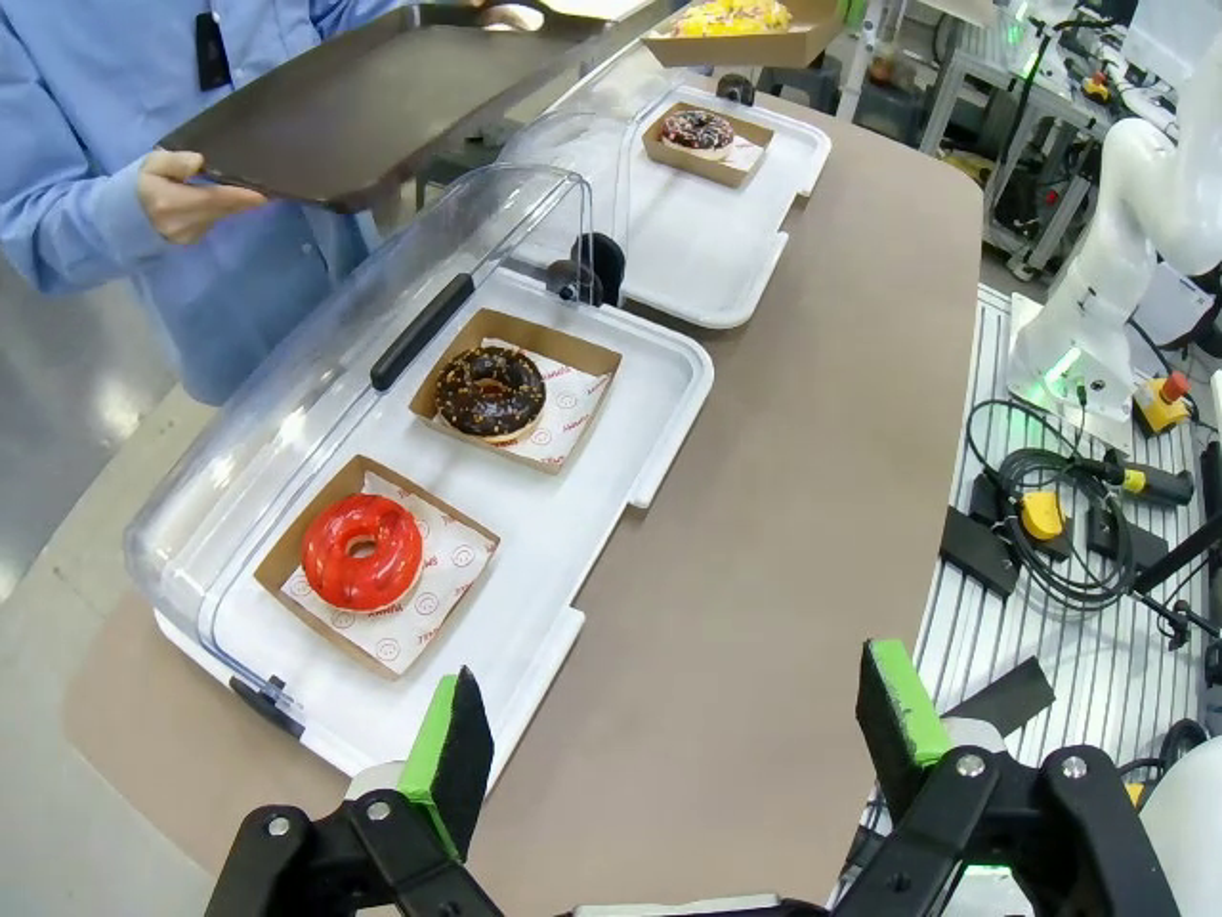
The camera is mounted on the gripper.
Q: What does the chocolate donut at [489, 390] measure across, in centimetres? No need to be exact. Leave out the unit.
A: 9
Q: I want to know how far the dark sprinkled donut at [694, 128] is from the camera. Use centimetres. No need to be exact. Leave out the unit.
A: 81
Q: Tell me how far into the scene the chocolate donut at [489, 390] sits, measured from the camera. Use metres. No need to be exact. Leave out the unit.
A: 0.57
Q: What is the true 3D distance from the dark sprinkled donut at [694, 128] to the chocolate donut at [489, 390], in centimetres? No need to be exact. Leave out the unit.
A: 48
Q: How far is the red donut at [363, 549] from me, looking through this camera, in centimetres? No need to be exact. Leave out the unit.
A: 49
